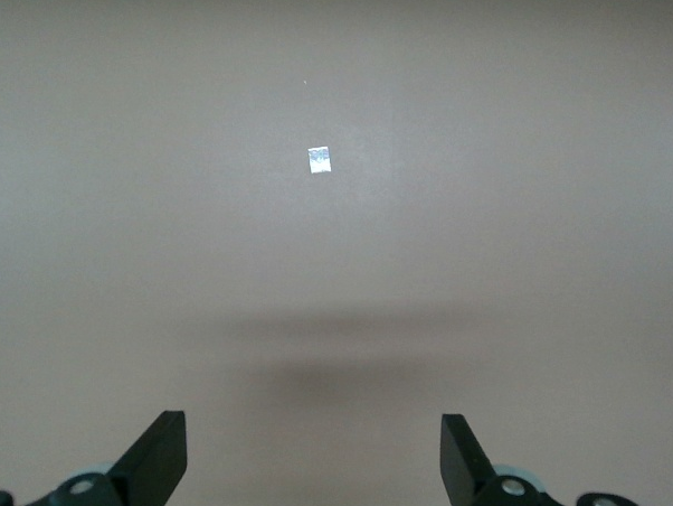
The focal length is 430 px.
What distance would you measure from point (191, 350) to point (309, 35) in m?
0.407

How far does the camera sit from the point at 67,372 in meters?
0.548

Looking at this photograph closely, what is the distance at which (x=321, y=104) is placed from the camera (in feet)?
1.687

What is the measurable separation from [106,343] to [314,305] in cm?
26.7

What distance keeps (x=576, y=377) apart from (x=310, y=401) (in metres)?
0.336

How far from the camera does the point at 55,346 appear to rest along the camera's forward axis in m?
0.545

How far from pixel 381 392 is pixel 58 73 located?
21.61 inches

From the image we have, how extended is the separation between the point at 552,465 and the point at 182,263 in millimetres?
533

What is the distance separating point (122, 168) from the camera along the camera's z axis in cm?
52.5

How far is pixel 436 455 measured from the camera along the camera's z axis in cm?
54.6

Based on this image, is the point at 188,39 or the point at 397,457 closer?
the point at 188,39

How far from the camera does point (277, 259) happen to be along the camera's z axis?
0.530m

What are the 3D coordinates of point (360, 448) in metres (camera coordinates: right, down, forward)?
(0.031, 0.249, 0.548)

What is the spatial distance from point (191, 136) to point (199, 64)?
84 millimetres

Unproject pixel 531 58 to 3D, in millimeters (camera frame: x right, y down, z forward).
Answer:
(229, -228, 505)

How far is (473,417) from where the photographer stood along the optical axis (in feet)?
1.775

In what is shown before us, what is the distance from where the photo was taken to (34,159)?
52.6cm

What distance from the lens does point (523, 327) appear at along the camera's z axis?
0.531 meters

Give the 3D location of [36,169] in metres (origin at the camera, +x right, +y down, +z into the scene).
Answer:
(-0.365, -0.101, 0.527)
